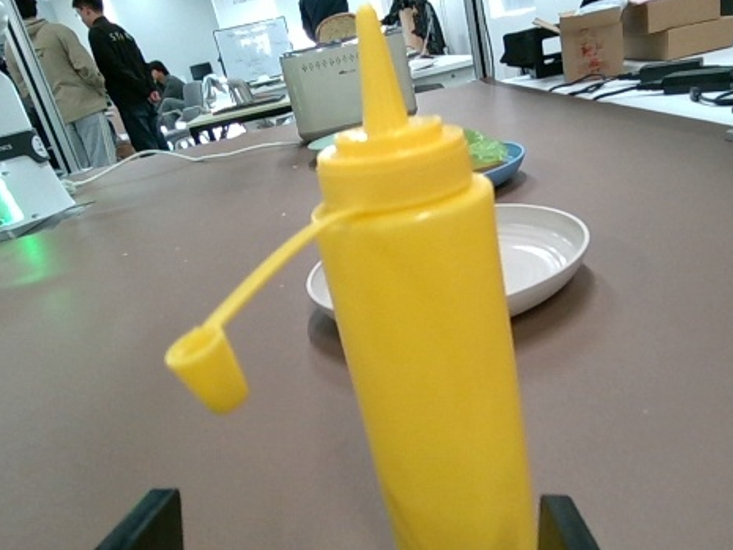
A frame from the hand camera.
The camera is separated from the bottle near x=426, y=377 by 6.1 inches.
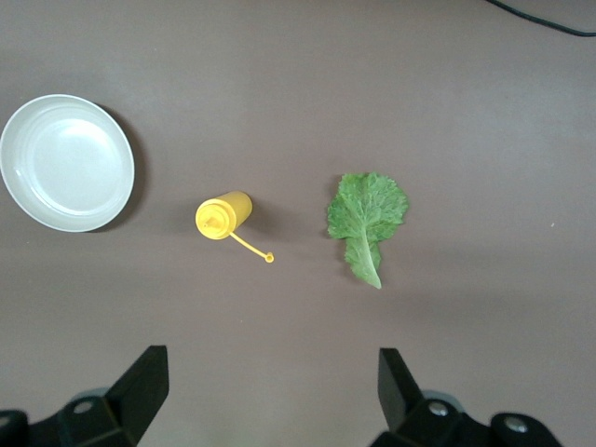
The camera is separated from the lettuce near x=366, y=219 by 21.0 inches.
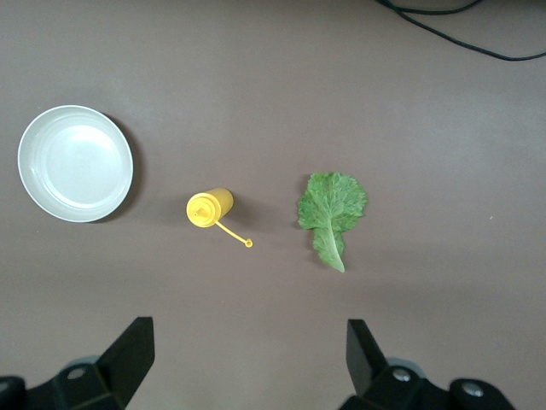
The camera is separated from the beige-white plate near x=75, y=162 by 22.8 inches.
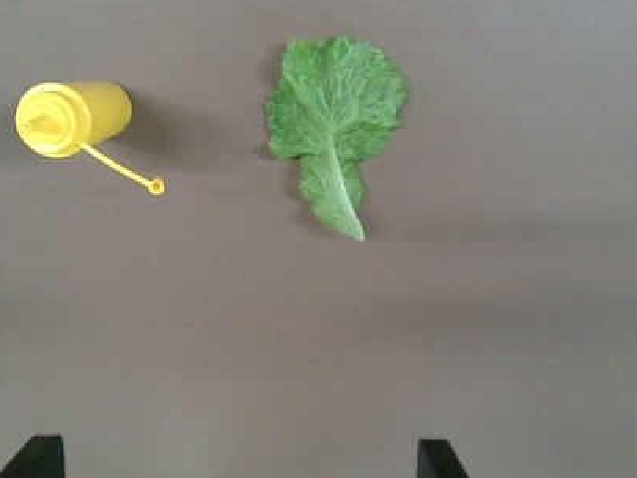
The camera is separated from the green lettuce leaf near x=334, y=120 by 20.2 inches.
